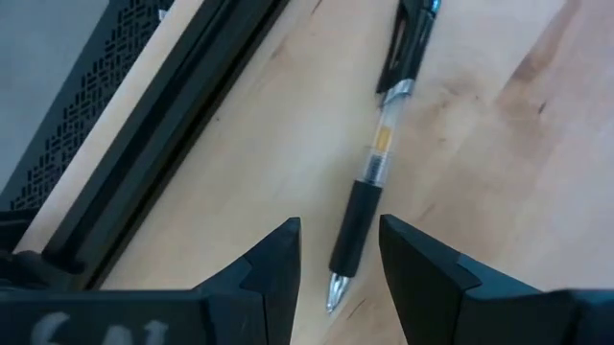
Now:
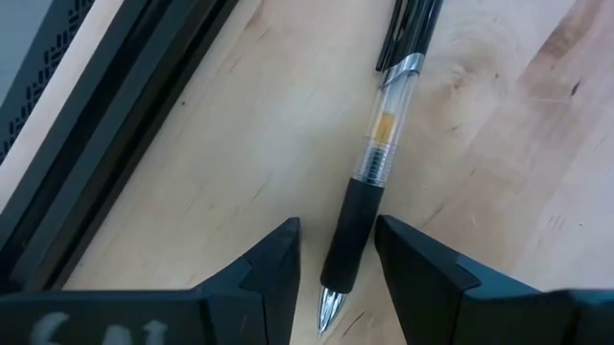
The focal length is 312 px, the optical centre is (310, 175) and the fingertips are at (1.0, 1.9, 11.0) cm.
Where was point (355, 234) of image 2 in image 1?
[358, 227]
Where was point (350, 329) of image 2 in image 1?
[355, 312]
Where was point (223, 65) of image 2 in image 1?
[251, 88]
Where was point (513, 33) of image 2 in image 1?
[489, 62]
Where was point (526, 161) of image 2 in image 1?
[503, 168]
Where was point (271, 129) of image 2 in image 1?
[288, 142]
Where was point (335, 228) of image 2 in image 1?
[341, 222]
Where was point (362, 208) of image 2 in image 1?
[364, 205]
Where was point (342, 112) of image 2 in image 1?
[348, 127]
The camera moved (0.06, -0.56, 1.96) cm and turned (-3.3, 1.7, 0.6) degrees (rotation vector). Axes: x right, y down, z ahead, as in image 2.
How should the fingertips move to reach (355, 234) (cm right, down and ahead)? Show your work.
In image 1: (358, 227)
Lens distortion: small
Corrected for the turn = (358, 227) rotated by (3.3, -1.7, -0.6) degrees = (349, 208)
Shift in y = 208 - 234 = -26 px
Pixels from centre = 208 - 175 = 33 px
Depth = (focal length * move down - pixels from centre * move ahead) / shift = (312 * (-0.56) - 33 * 1.96) / (-26) = (-174.72 - 64.68) / (-26) = -239.4 / (-26) = 9.2 cm
Right of the camera = (x - centre x) * depth / focal length = (355 - 310) * 9.2 / 312 = 1.3 cm
Down from the camera = (y - centre y) * depth / focal length = (234 - 175) * 9.2 / 312 = 1.7 cm
From the fingertips = (right, down, depth) - fingertips = (1.3, 1.7, 9.2) - (1.0, 1.9, 11.0) = (0.3, -0.2, -1.8) cm
Between the fingers? yes
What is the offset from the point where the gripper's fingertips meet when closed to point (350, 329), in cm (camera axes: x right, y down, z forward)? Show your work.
In image 1: (355, 312)
Lens distortion: small
Corrected for the turn = (355, 312) rotated by (3.3, -1.7, -0.6) degrees = (346, 290)
Shift in y = 290 - 329 = -39 px
Pixels from centre = 290 - 175 = 115 px
Depth = (focal length * move down - pixels from centre * move ahead) / shift = (312 * (-0.56) - 115 * 1.96) / (-39) = (-174.72 - 225.4) / (-39) = -400.12 / (-39) = 10.3 cm
Right of the camera = (x - centre x) * depth / focal length = (350 - 310) * 10.3 / 312 = 1.3 cm
Down from the camera = (y - centre y) * depth / focal length = (329 - 175) * 10.3 / 312 = 5.1 cm
From the fingertips = (right, down, depth) - fingertips = (1.3, 5.1, 10.3) - (1.0, 1.9, 11.0) = (0.3, 3.2, -0.7) cm
Between the fingers? no
